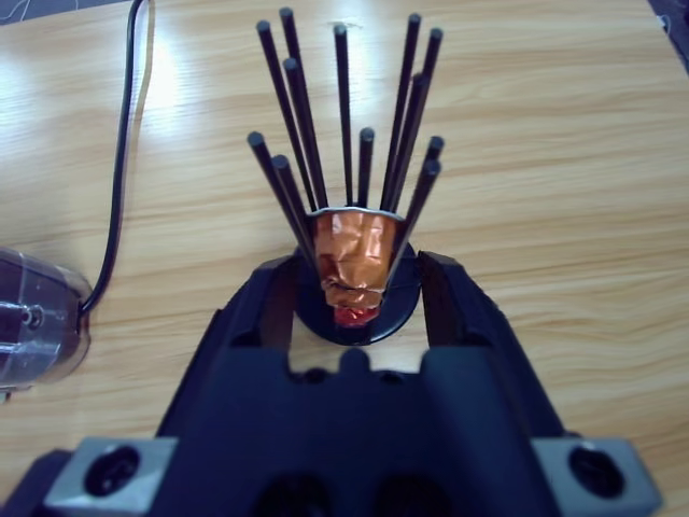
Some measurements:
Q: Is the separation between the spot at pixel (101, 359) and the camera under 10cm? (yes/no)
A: no
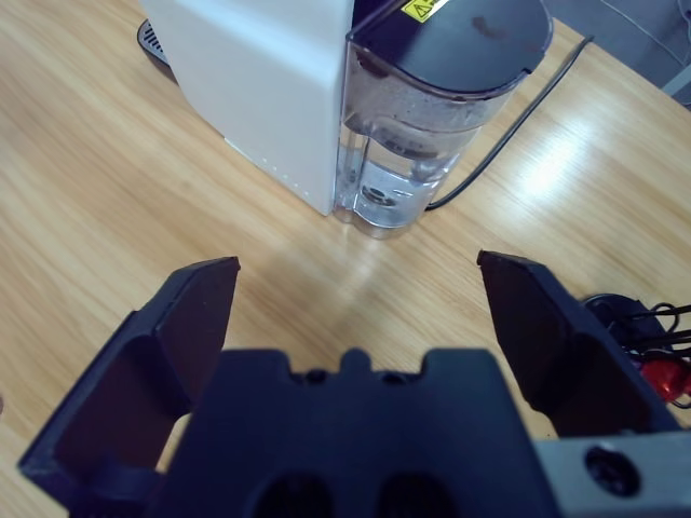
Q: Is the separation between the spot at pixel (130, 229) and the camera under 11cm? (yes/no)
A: no
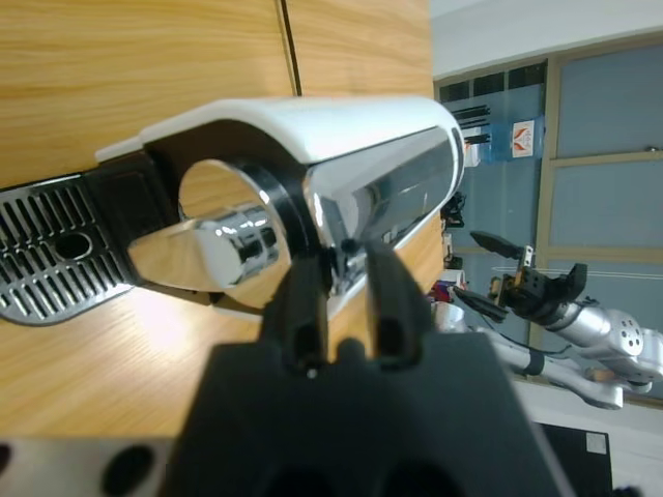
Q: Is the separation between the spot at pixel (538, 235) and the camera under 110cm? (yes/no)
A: no
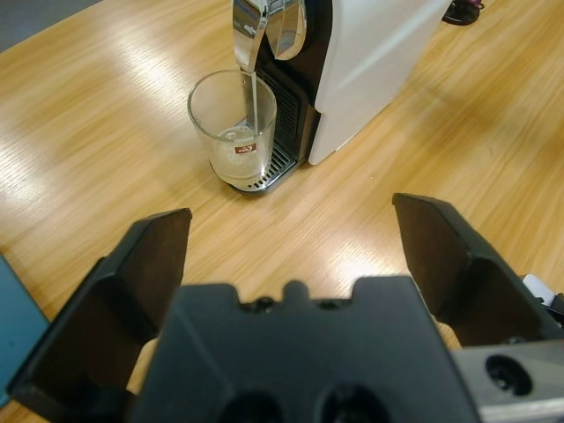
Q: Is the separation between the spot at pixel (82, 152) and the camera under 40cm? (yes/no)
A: yes
